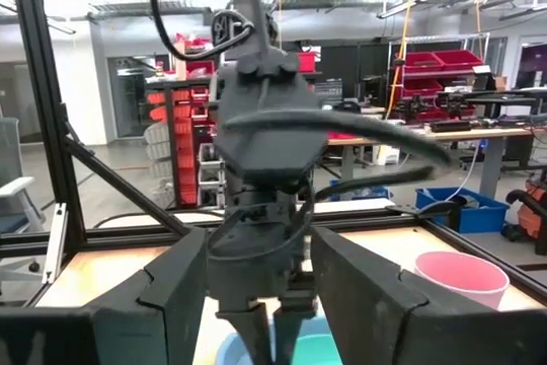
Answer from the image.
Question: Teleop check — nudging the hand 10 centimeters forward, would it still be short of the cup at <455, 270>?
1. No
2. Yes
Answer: 2

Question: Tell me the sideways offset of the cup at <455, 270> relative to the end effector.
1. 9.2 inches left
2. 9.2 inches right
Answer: 2

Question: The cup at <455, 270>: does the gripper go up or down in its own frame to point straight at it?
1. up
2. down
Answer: 2

